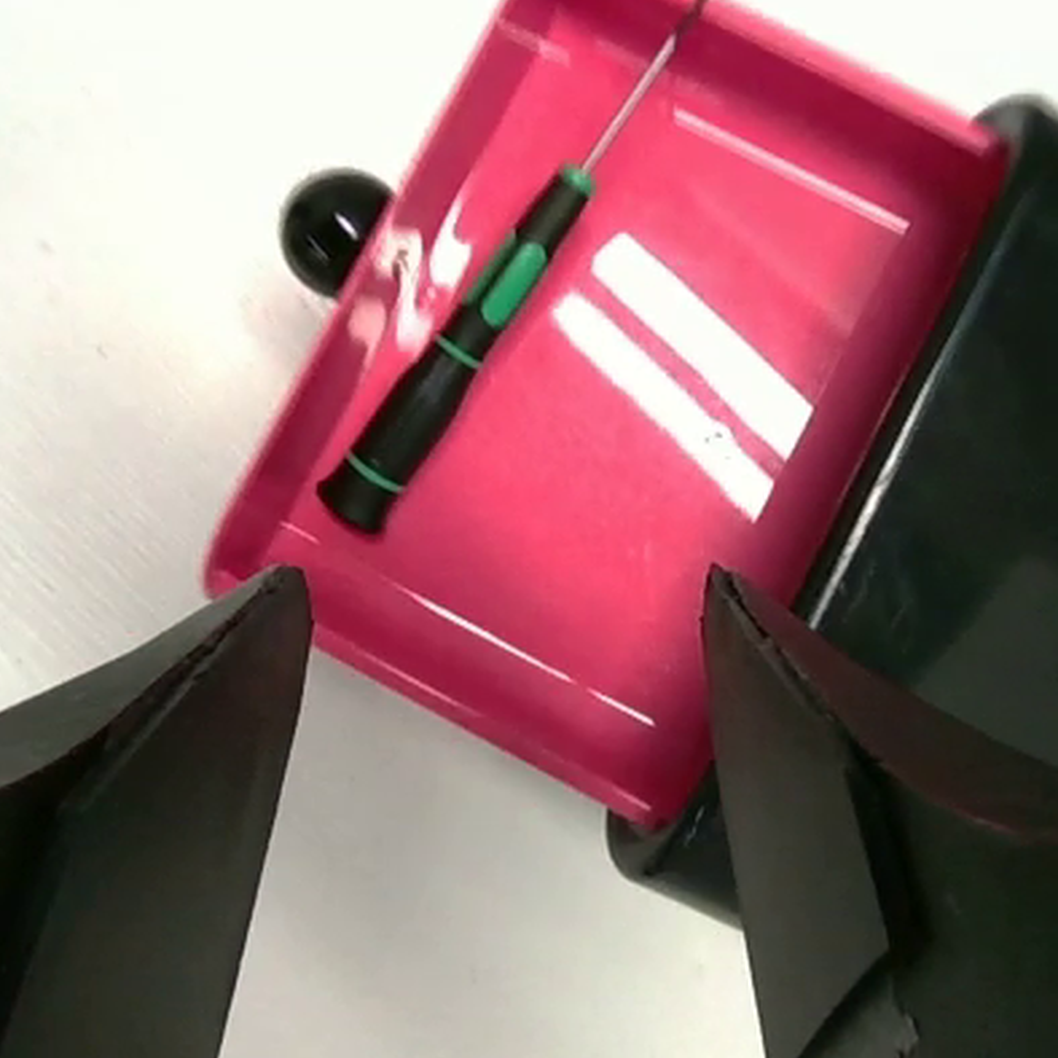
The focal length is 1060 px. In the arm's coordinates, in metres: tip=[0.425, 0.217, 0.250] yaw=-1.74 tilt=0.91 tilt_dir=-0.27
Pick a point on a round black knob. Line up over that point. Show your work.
Round black knob: pixel (337, 205)
Where the gripper would land: (463, 546)
Error right in the picture ≈ -0.031 m
Error up in the picture ≈ 0.080 m
Picture right, in the arm's axes = (cos(yaw), sin(yaw)) = (cos(-1.74), sin(-1.74)) = (-0.168, -0.986)
Picture up, in the arm's axes = (-sin(yaw), cos(yaw)) = (0.986, -0.168)
Move = error right * picture right + error up * picture up = -0.031 * (-0.168, -0.986) + 0.080 * (0.986, -0.168) = (0.084, 0.017) m
Goal = tip + move = (0.425, 0.217) + (0.084, 0.017) = (0.509, 0.234) m
Length of the move = sqrt(0.084^2 + 0.017^2) = 0.086 m
Lined up before the move (within 0.02 m)? 0.086 >= 0.02, so no
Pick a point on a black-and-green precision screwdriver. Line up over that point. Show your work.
Black-and-green precision screwdriver: pixel (361, 492)
Where the gripper would land: (463, 546)
Error right in the picture ≈ -0.025 m
Error up in the picture ≈ 0.014 m
Picture right, in the arm's axes = (cos(yaw), sin(yaw)) = (cos(-1.74), sin(-1.74)) = (-0.168, -0.986)
Picture up, in the arm's axes = (-sin(yaw), cos(yaw)) = (0.986, -0.168)
Move = error right * picture right + error up * picture up = -0.025 * (-0.168, -0.986) + 0.014 * (0.986, -0.168) = (0.018, 0.022) m
Goal = tip + move = (0.425, 0.217) + (0.018, 0.022) = (0.443, 0.239) m
Length of the move = sqrt(0.018^2 + 0.022^2) = 0.028 m
Lined up before the move (within 0.02 m)? 0.028 >= 0.02, so no
